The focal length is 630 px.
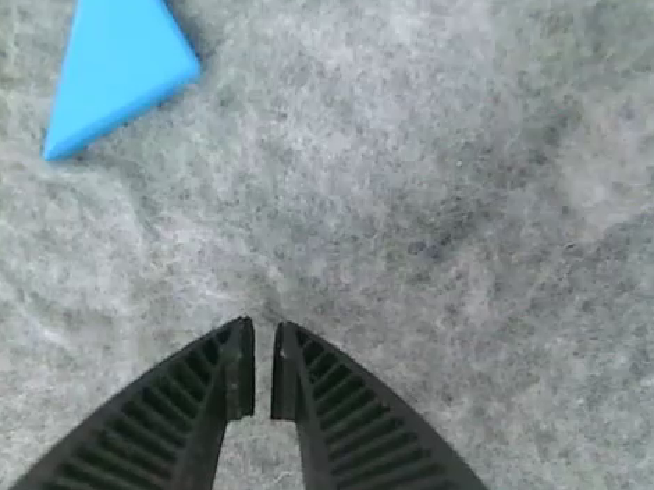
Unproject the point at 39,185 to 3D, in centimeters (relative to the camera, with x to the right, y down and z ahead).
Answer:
(-5.8, -1.2, 12.5)

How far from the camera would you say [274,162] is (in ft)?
0.427

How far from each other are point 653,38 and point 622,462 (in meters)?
0.096

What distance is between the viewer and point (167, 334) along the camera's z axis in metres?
0.133

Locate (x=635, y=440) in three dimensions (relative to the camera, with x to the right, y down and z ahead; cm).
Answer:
(7.2, 4.5, 15.1)

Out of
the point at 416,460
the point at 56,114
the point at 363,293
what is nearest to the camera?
the point at 416,460

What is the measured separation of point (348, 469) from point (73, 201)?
0.077 metres

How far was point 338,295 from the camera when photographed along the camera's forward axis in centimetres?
13.6

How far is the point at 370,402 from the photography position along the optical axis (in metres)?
0.103

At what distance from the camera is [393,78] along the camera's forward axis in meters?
0.131

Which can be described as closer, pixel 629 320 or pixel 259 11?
pixel 259 11

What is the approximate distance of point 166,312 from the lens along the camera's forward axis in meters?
0.132

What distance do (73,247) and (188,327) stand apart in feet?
0.096

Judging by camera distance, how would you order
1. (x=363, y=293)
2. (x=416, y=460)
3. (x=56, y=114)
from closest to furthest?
(x=416, y=460) < (x=56, y=114) < (x=363, y=293)

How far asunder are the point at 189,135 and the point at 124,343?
46 mm

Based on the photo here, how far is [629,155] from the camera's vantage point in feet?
0.459

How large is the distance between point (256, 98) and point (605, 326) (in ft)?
0.304

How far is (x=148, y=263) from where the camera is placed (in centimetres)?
13.0

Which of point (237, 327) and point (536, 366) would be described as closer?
point (237, 327)

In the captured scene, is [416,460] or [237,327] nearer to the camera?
[416,460]

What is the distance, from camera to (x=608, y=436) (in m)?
0.150

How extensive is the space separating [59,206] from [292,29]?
60 millimetres

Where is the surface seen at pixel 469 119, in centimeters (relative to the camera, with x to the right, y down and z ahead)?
(3.0, -2.7, 13.4)
